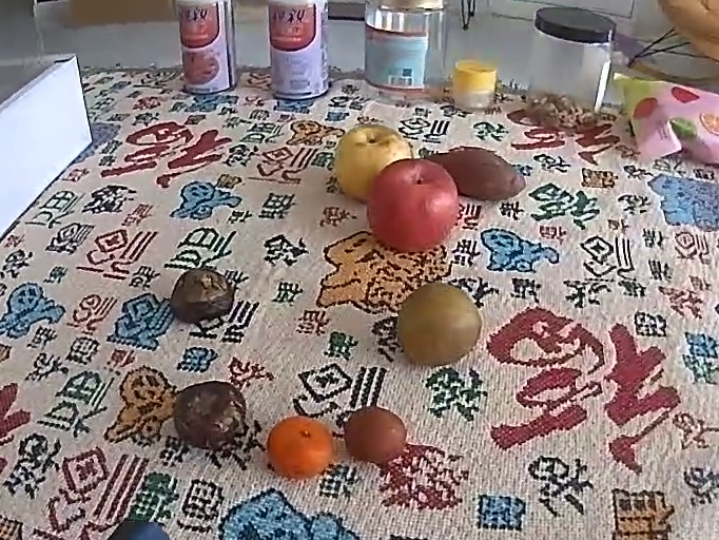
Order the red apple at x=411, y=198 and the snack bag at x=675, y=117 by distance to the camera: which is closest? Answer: The red apple
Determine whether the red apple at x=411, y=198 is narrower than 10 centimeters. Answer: Yes
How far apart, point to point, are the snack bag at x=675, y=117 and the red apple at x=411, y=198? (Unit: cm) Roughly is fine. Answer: About 32 centimeters
